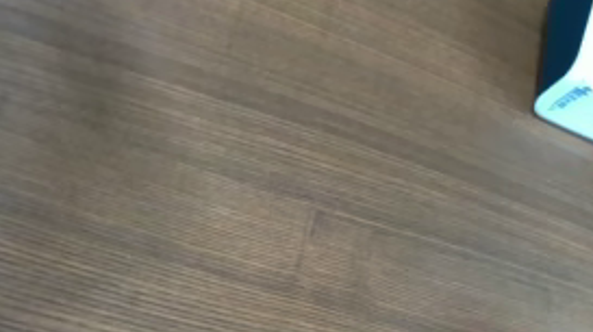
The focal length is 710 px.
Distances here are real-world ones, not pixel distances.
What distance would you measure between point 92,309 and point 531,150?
29.2 centimetres

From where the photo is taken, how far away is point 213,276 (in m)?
0.369

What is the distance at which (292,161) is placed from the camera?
0.401m

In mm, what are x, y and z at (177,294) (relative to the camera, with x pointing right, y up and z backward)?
(-57, -63, -360)

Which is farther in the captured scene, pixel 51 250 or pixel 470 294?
pixel 470 294

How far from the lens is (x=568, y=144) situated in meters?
0.480

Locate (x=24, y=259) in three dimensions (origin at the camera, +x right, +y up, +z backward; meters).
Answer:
(-0.120, -0.042, -0.341)

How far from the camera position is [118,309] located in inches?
13.72

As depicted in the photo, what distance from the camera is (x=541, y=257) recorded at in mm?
445

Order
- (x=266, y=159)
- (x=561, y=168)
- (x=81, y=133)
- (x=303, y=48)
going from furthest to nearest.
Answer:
(x=561, y=168) → (x=303, y=48) → (x=266, y=159) → (x=81, y=133)

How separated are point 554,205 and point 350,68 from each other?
16.9 cm

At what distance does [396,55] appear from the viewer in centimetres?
44.8

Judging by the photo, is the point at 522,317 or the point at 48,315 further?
the point at 522,317

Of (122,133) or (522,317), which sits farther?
(522,317)

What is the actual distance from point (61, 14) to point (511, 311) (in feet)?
1.002

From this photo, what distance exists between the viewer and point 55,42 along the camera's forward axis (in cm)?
37.4

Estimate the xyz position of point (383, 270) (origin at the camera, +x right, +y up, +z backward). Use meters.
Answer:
(0.050, -0.060, -0.402)

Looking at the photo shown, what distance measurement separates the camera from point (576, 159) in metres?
0.480

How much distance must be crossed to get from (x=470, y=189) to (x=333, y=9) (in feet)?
0.467

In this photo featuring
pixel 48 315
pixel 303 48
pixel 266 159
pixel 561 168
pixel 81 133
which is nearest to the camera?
pixel 48 315

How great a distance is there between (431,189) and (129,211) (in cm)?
17.6

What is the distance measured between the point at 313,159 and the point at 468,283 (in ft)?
0.396

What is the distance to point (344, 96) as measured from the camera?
42.5 centimetres
